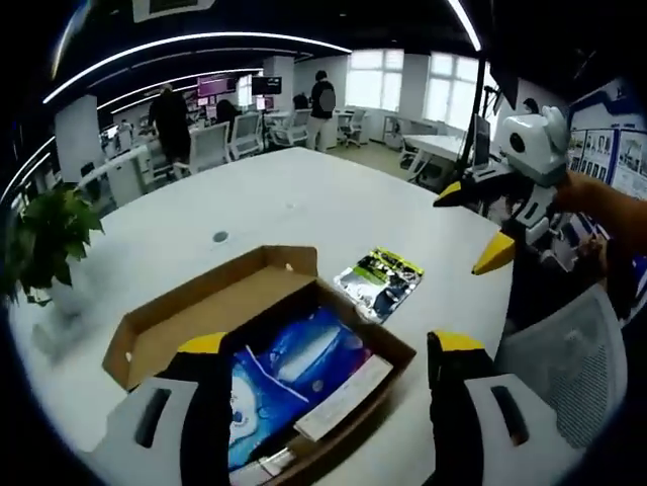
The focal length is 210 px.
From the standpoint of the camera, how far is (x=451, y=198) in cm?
24.2

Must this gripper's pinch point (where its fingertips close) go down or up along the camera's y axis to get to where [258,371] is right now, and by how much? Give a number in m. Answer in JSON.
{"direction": "down", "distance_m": 0.087}

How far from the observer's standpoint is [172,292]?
0.26 meters

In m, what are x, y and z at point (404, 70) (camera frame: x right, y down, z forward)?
(1.740, -4.024, 3.631)

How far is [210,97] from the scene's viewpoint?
2.40 m

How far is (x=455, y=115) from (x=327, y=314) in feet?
16.69

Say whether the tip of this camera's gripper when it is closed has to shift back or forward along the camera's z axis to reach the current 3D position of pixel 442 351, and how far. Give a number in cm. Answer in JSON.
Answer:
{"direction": "back", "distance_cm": 4.3}

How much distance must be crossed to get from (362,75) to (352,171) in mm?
5327

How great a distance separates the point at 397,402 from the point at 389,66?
588.7cm

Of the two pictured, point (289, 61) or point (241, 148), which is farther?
point (289, 61)

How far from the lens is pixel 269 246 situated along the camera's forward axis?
35.8 centimetres

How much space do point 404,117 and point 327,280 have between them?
516.1 cm

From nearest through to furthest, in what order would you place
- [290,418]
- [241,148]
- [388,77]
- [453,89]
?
[290,418] < [241,148] < [453,89] < [388,77]

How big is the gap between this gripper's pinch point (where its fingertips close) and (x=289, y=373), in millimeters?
125

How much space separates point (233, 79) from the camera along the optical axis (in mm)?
2339

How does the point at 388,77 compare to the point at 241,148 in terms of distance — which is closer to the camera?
the point at 241,148

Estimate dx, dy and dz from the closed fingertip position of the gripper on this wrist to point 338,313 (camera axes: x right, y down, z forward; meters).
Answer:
(0.011, 0.039, 0.131)

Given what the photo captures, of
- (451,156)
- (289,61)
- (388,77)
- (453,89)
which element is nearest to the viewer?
(451,156)

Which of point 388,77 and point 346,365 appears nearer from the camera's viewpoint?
point 346,365

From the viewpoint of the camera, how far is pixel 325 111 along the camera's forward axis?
10.052 feet

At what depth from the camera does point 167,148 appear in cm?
184.4

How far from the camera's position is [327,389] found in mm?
189

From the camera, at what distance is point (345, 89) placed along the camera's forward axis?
15.472 ft

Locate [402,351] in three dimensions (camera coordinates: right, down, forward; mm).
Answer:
(76, 117, 196)

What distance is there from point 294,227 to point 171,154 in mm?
2547

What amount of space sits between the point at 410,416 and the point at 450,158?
2.16m

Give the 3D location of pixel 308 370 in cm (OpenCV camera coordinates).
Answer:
(-2.4, 13.6, 19.5)
